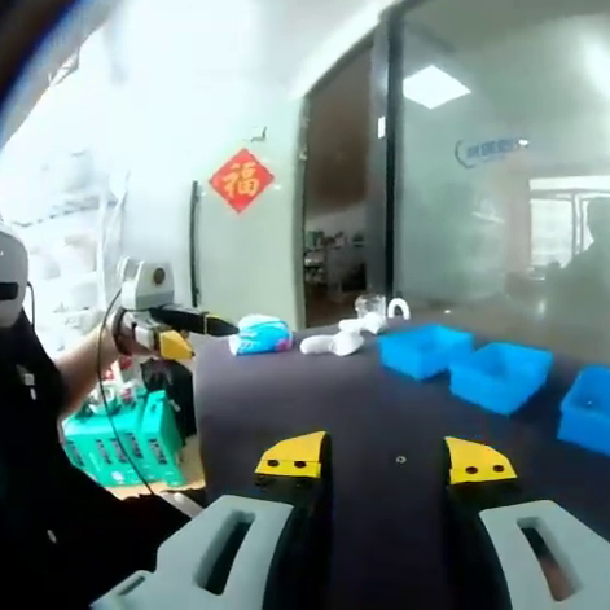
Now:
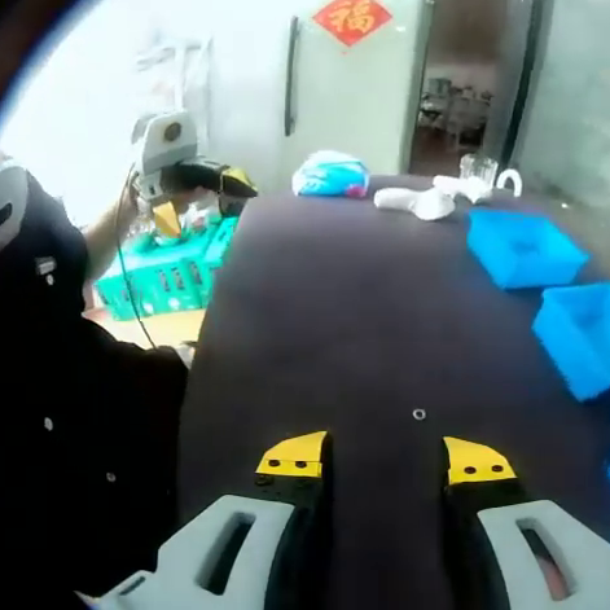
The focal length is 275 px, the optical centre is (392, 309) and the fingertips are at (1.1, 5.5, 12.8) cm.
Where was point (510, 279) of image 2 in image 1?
[424, 370]
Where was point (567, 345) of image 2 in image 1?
[480, 386]
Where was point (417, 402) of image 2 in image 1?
[396, 453]
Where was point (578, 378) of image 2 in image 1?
[500, 403]
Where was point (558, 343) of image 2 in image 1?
[475, 391]
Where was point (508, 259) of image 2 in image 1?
[417, 357]
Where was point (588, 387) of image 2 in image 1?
[510, 405]
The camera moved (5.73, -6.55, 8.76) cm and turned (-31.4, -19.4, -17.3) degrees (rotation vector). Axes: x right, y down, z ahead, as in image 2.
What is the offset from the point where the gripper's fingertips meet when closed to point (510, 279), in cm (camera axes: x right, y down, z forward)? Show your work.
In image 1: (424, 370)
Lens distortion: too large to triangulate
Depth ≈ 31.9 cm
Right of the camera ≈ 14.8 cm
Down from the camera ≈ -3.8 cm
From the fingertips = (right, down, depth) - fingertips = (14.8, -3.8, 31.9) - (1.1, 5.5, 12.8) = (13.7, -9.3, 19.1) cm
Between the fingers? no
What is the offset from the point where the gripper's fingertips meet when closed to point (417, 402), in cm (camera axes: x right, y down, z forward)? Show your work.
In image 1: (396, 453)
Lens distortion: too large to triangulate
Depth ≈ 21.2 cm
Right of the camera ≈ 2.0 cm
Down from the camera ≈ 7.5 cm
From the fingertips = (right, down, depth) - fingertips = (2.0, 7.5, 21.2) - (1.1, 5.5, 12.8) = (0.9, 2.0, 8.4) cm
Between the fingers? no
